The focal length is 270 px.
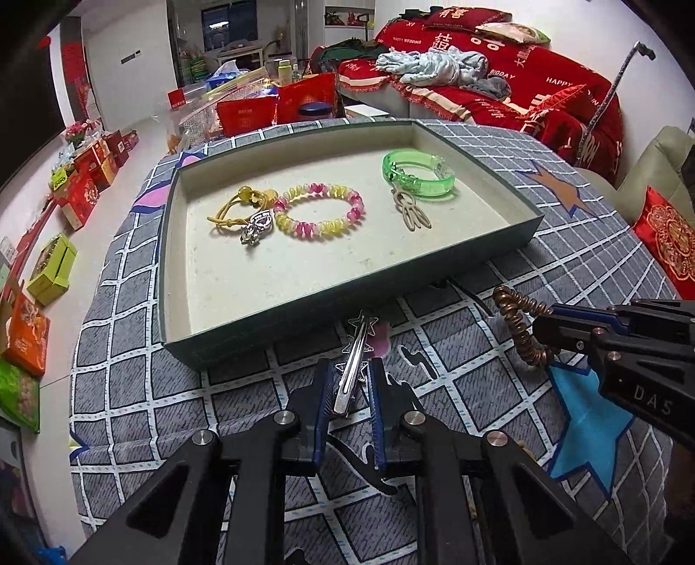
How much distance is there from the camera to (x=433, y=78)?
3.337ft

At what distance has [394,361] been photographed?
145 millimetres

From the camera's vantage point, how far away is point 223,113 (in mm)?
513

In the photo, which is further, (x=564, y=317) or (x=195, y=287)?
(x=195, y=287)

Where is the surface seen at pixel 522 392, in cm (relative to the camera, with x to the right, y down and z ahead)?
(10.6, 5.8, 13.3)

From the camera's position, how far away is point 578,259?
204 mm

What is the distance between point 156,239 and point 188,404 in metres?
0.165

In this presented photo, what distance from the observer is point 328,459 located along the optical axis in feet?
0.374

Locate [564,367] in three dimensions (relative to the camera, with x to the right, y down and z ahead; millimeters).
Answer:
(151, 50, 141)

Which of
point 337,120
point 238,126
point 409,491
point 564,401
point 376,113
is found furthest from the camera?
point 376,113

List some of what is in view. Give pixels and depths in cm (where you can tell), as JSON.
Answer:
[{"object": "silver star hair clip", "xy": [354, 367], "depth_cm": 13.8}, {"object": "beaded bracelet", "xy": [319, 211]}]

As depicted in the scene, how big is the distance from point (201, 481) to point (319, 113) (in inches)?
29.02

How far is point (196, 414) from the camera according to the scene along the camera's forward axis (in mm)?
121

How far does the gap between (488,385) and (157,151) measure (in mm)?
2777

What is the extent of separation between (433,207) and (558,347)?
0.158 metres

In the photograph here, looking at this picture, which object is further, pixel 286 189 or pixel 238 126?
pixel 238 126

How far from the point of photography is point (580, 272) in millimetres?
194

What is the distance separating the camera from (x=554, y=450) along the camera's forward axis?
10.9cm
